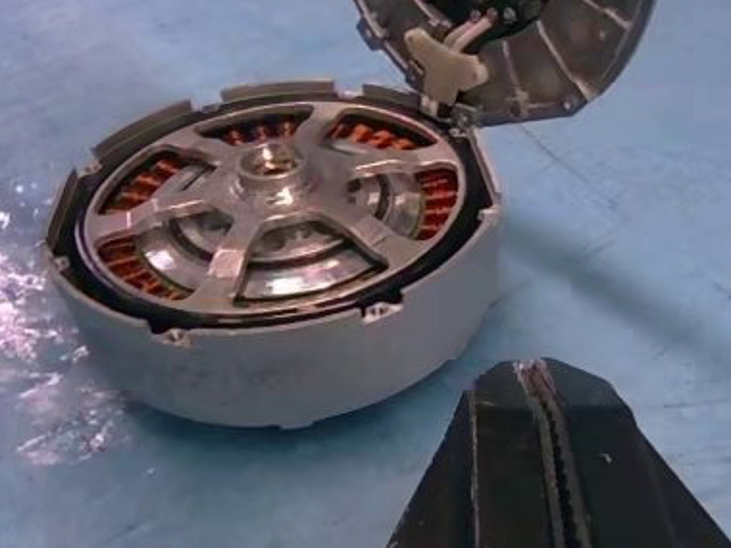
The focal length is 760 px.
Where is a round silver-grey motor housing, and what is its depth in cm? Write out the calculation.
Pixel: (276, 254)
Edges: (73, 312), (495, 192)
Size in pixels = sqrt((495 - 73)^2 + (312 - 192)^2) = 439 px
Real size ≈ 8.8 cm
Depth = focal length * real size / size in pixels = 760 * 8.8 / 439 = 15.2 cm
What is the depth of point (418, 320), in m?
0.14
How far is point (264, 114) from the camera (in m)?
0.20
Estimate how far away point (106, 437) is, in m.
0.16
